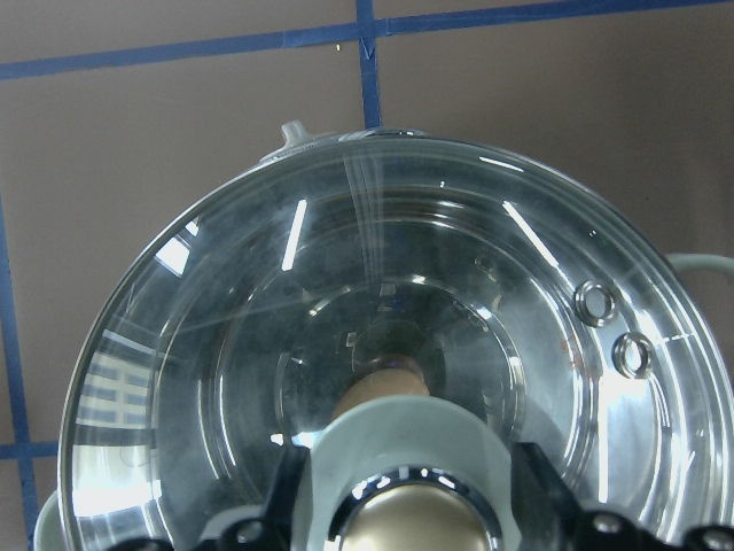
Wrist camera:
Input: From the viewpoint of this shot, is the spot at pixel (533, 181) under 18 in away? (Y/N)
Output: Y
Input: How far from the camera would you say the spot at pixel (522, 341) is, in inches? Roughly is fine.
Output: 11 in
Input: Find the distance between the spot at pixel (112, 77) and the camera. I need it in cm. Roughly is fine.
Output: 32 cm
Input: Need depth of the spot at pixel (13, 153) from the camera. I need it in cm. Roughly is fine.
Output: 32 cm
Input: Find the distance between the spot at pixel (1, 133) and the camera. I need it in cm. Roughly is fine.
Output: 32 cm
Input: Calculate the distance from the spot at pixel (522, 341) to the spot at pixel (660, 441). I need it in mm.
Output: 87 mm
